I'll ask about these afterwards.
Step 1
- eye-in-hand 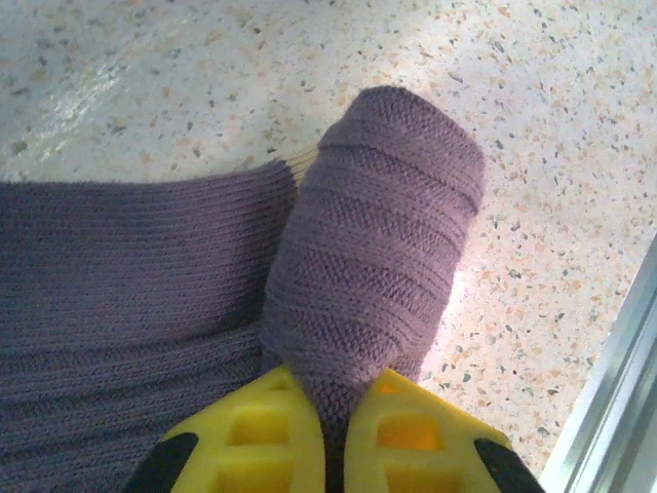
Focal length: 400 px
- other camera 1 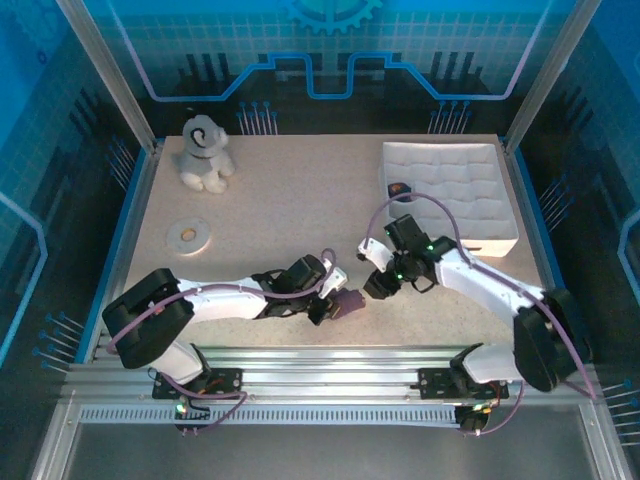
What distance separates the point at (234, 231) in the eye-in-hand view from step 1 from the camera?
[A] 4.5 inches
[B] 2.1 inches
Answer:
[A]
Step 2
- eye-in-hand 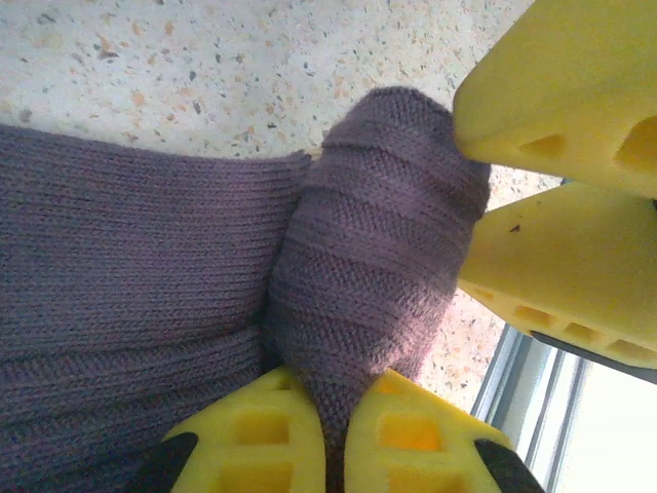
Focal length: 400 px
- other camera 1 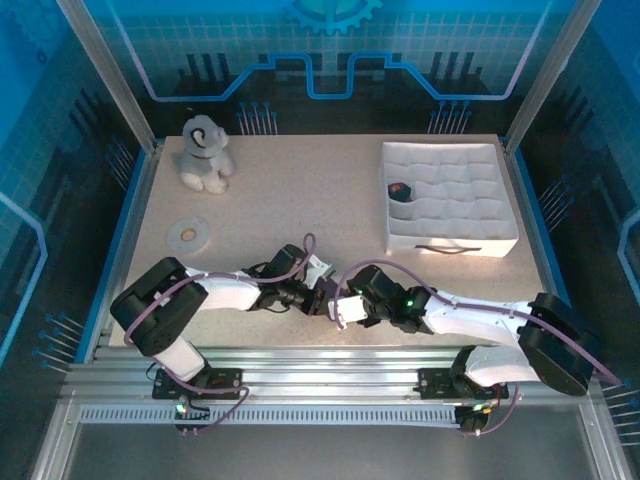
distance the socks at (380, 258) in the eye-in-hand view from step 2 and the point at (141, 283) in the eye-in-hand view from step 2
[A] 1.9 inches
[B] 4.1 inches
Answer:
[A]
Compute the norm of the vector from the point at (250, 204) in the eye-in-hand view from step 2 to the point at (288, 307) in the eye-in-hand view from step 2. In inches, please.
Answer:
1.1 inches
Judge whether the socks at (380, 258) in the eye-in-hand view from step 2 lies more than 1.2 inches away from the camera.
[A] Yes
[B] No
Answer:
[A]
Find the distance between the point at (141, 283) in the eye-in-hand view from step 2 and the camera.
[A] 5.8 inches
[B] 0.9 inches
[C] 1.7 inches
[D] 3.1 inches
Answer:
[D]
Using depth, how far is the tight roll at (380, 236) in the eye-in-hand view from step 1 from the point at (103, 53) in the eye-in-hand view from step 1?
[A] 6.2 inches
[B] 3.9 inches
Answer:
[B]
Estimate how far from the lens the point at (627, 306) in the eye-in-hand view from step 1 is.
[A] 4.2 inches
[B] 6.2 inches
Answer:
[B]
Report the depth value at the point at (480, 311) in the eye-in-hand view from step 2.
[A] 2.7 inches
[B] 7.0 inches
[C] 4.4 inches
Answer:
[B]
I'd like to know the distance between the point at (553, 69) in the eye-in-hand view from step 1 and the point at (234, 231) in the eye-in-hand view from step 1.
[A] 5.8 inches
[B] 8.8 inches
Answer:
[A]
